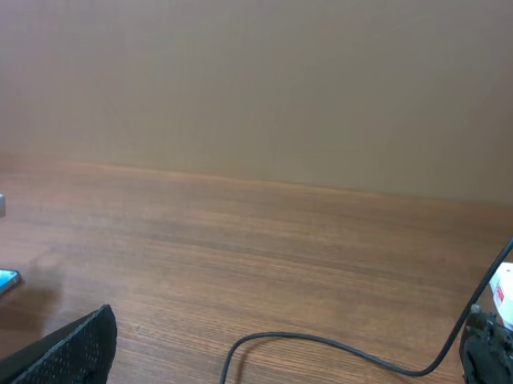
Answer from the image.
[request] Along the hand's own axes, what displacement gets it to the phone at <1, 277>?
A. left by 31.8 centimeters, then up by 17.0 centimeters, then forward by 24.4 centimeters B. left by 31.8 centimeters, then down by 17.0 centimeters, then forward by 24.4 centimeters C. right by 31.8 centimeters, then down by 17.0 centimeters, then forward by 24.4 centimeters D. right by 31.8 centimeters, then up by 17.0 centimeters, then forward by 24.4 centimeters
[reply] B. left by 31.8 centimeters, then down by 17.0 centimeters, then forward by 24.4 centimeters
